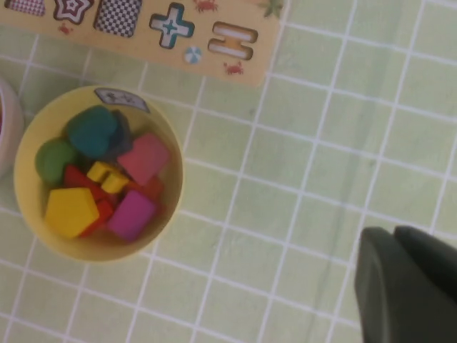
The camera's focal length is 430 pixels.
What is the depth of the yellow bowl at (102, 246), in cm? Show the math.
True size ≈ 12.5 cm
Edges: (98, 86), (98, 261)
Size in pixels = 261 − 86 = 175 px
Depth = focal length × true size ÷ size in pixels = 430 × 12.5 ÷ 175 = 30.7 cm
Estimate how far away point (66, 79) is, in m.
0.36
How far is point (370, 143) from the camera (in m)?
0.32
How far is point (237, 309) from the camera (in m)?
0.33
